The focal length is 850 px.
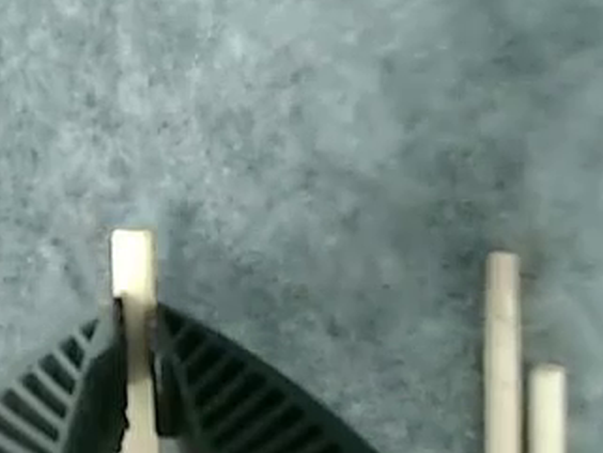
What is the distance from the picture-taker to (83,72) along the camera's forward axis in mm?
126

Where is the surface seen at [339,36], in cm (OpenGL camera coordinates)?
(0.6, 2.9, -13.2)

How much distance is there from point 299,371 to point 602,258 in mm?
57

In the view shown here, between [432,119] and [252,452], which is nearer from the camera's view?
[252,452]

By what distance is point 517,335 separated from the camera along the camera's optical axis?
15.6 centimetres

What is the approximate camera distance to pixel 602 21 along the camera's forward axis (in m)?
0.147

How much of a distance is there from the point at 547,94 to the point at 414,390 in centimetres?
5.4

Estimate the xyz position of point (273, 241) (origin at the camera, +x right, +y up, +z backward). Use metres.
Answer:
(-0.005, -0.002, -0.138)

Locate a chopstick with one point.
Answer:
(134, 271)

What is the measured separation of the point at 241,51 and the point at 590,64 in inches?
2.33

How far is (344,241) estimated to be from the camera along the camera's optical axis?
141mm

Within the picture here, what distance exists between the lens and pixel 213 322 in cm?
14.0

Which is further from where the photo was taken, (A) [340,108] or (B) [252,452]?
(A) [340,108]

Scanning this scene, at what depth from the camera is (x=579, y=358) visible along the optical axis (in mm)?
162

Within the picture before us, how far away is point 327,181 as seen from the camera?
138mm

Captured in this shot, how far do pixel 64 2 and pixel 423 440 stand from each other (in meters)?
0.096

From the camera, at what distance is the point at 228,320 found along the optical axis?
14.1cm
